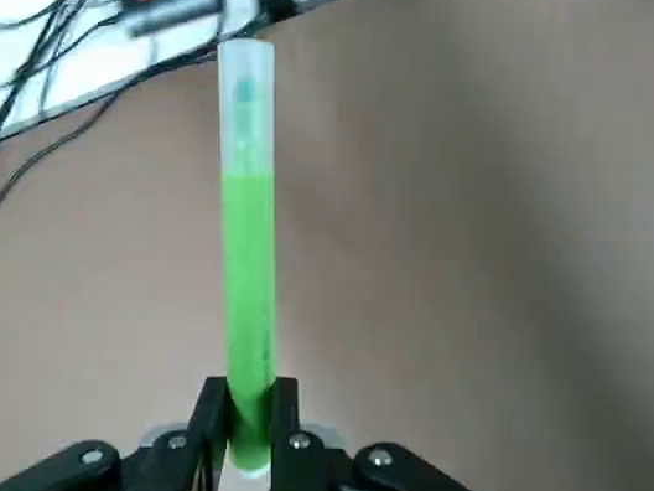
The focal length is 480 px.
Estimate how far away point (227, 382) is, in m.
0.146
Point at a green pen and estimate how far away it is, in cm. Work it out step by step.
Location: (248, 242)
Opposite edges: (246, 39), (248, 471)
Span in the image = sqrt((248 - 246)^2 + (471 - 39)^2) = 432 px
Actual span ≈ 12.4 cm
Distance from the camera = focal length * actual span / span in the image = 480 * 12.4 / 432 = 13.8 cm
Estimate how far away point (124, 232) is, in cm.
47.3
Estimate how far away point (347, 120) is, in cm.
47.3
